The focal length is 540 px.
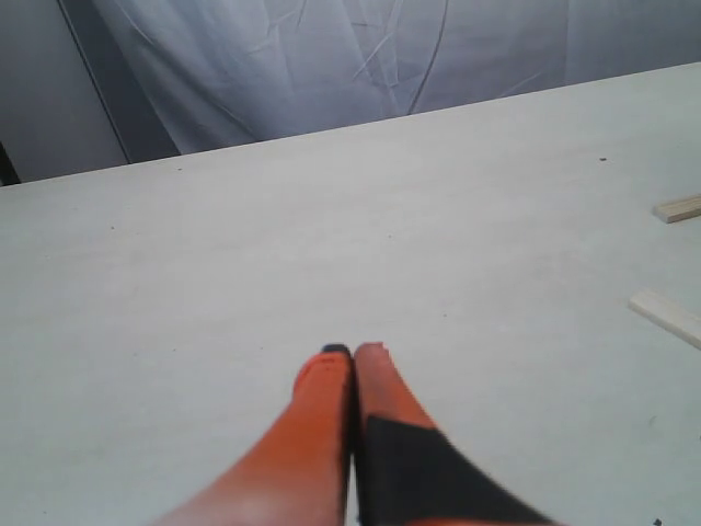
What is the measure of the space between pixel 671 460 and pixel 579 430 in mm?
43

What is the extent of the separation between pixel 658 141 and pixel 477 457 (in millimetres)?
400

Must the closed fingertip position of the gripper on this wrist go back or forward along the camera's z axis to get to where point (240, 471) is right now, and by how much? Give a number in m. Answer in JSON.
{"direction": "back", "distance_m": 0.050}

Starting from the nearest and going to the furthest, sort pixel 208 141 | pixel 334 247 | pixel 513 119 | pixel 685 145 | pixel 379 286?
pixel 379 286
pixel 334 247
pixel 685 145
pixel 513 119
pixel 208 141

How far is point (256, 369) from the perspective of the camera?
0.362 metres

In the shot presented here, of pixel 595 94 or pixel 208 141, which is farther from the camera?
pixel 208 141

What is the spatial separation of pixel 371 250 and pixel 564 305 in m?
0.157

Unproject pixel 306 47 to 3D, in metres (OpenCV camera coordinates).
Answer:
(-0.061, -0.272, 0.771)

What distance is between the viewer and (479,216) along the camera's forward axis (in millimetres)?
472

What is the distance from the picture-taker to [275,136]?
0.877m

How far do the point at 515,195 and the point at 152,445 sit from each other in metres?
0.356

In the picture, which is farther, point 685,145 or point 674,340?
point 685,145

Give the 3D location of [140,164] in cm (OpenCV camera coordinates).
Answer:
(-25.8, -9.1, 67.3)

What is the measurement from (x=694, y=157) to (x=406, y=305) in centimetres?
32.0

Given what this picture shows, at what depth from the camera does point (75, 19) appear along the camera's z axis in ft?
2.677

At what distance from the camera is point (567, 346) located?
0.339 meters

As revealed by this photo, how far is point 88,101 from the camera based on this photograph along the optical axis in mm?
873

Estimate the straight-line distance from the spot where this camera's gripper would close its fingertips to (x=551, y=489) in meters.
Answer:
0.200

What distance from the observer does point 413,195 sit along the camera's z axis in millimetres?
518

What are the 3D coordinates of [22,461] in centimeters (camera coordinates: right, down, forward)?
(-19.7, 13.5, 32.9)

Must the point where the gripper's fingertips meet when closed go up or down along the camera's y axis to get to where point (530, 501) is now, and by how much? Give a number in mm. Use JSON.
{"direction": "down", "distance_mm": 96}

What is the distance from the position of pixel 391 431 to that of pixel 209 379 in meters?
0.305

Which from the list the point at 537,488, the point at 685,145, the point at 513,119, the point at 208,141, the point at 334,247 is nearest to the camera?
the point at 537,488

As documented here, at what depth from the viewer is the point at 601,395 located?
0.308 metres

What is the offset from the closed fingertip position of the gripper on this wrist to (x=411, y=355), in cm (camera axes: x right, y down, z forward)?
(3.9, 4.5, 23.3)

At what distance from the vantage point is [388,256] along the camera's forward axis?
1.456 ft

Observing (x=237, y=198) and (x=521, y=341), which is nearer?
(x=521, y=341)
